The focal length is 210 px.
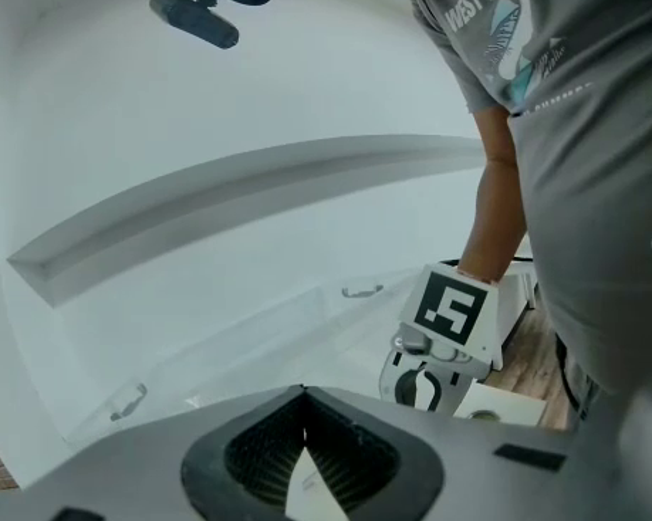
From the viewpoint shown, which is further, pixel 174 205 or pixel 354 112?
pixel 354 112

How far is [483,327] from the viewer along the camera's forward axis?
16.8 centimetres

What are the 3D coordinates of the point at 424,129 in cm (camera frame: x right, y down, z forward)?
(42.7, -56.4, 82.6)

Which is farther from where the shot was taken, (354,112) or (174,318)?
(354,112)

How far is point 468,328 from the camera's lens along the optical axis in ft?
0.58

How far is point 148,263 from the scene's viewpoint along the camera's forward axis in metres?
0.46

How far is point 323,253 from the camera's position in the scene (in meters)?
0.70

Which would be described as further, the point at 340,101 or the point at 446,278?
the point at 340,101

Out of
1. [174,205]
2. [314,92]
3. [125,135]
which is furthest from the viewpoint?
[314,92]

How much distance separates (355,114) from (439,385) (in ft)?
2.54

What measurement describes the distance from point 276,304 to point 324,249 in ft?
0.78

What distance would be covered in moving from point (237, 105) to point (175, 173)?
25.0 cm

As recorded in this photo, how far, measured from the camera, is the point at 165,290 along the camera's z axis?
0.47m

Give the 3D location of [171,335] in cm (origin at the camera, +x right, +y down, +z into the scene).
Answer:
(-41.5, 20.0, 47.0)

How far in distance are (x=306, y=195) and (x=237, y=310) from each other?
42.2 cm

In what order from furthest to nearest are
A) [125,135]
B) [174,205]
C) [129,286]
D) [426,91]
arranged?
[426,91]
[174,205]
[129,286]
[125,135]

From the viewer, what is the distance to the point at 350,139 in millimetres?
659

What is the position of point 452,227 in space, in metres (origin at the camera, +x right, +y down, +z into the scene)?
(0.668, -0.178, 1.062)

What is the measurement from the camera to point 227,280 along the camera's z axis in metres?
0.56

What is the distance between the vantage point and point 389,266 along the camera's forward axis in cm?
81.4

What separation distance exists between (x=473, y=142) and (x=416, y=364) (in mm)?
1562

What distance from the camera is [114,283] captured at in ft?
1.35

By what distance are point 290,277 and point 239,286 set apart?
0.507 feet
